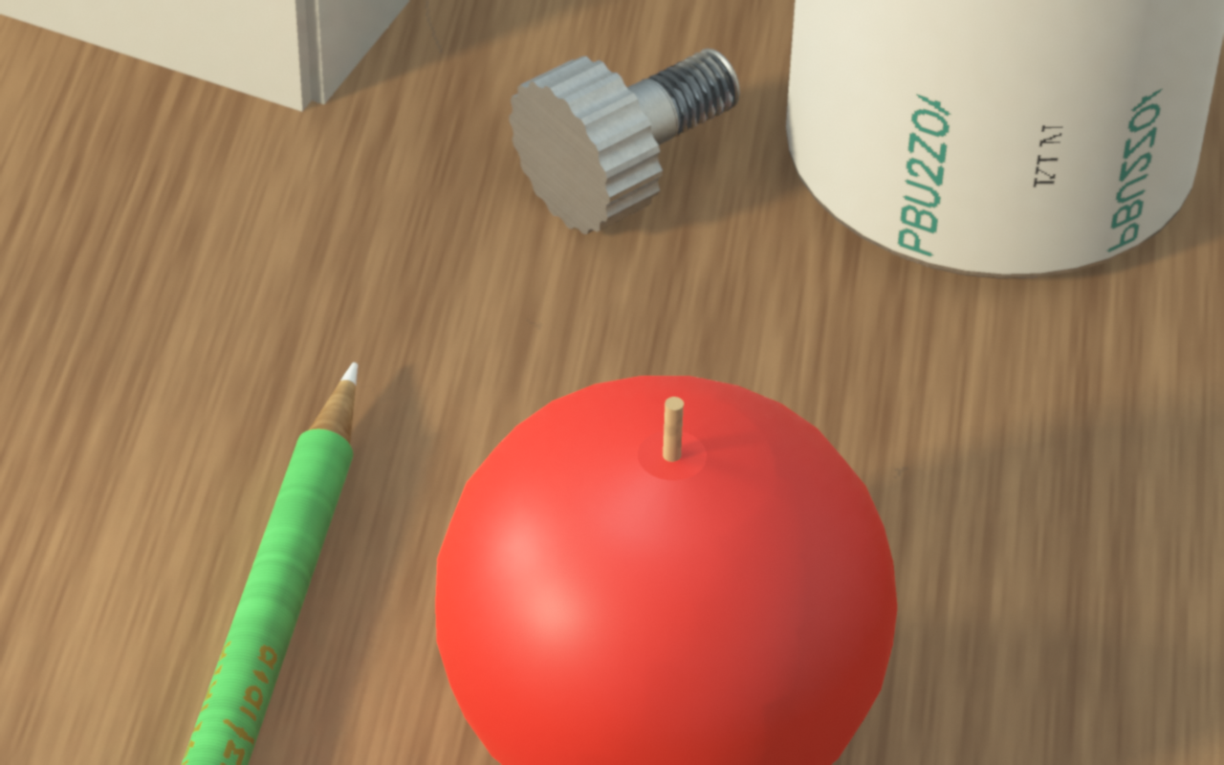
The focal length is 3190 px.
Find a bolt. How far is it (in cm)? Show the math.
Position in the image: (610, 132)
Endpoints: (526, 173), (735, 73)
Apparent size = √((735 - 526)² + (173 - 73)²) = 232 px
True size ≈ 4.1 cm
Distance from the camera = focal length × true size / apparent size = 3190 × 4.1 / 232 = 56.4 cm
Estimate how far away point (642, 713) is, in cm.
43.1
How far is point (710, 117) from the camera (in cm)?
56.8
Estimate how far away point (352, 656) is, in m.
0.493
